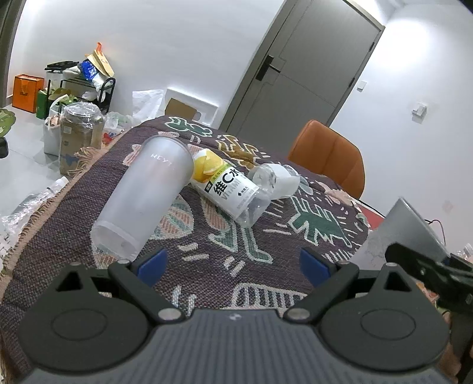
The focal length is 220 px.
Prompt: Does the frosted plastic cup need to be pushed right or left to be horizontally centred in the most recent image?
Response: right

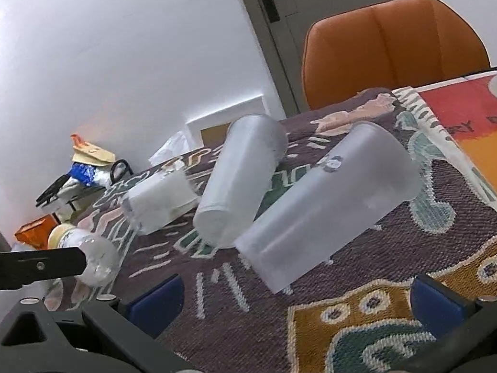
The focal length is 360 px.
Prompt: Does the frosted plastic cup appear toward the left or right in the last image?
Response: right

